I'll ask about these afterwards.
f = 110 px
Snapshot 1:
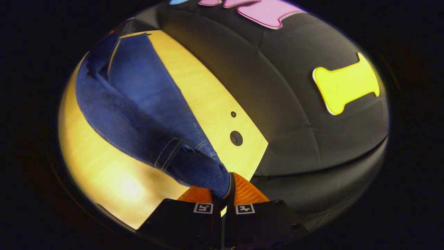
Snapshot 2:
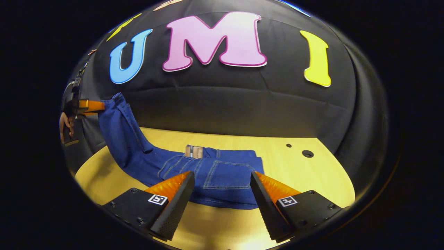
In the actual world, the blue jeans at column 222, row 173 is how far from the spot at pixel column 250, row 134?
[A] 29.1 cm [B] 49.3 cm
A
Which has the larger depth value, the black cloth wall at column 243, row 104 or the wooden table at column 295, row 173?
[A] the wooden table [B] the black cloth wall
B
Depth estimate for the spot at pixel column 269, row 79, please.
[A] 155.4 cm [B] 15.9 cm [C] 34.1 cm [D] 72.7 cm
C
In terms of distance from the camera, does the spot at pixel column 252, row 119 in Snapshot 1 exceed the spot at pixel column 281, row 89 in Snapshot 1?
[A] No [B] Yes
B
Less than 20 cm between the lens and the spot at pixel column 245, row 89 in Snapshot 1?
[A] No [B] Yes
A
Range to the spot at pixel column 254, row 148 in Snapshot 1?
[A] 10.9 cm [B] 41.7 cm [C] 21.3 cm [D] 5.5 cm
B
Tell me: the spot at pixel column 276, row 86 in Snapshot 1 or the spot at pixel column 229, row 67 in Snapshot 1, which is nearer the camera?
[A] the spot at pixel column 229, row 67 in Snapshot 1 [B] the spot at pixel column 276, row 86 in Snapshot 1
B
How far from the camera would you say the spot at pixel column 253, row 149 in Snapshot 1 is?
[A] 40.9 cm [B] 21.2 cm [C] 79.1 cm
A
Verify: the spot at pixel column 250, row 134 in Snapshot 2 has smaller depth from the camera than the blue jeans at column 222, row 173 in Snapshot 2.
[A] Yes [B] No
B
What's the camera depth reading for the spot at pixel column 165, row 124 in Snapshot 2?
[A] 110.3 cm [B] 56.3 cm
B
